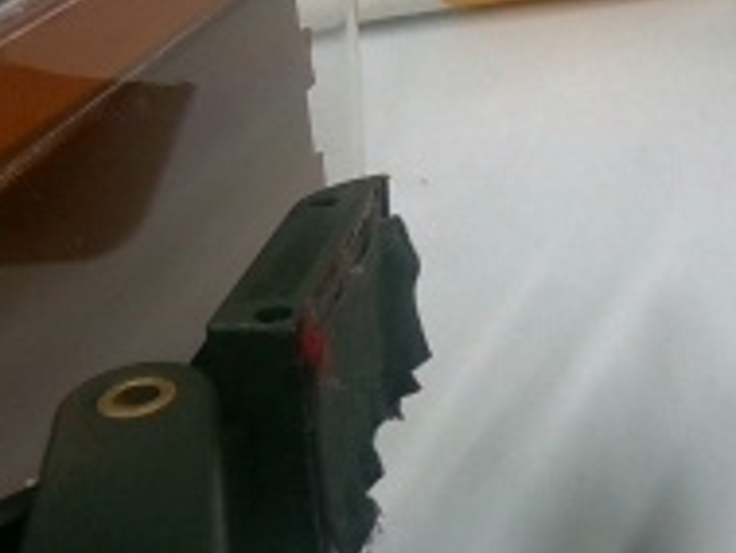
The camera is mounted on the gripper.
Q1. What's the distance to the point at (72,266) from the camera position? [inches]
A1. 3.7 in

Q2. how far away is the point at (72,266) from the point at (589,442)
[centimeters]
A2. 7.7 cm

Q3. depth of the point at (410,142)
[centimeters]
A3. 17.0 cm

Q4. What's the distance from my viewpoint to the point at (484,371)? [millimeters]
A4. 137 mm

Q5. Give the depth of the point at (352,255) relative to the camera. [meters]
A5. 0.078 m

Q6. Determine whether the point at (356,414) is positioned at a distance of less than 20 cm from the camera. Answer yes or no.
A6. Yes

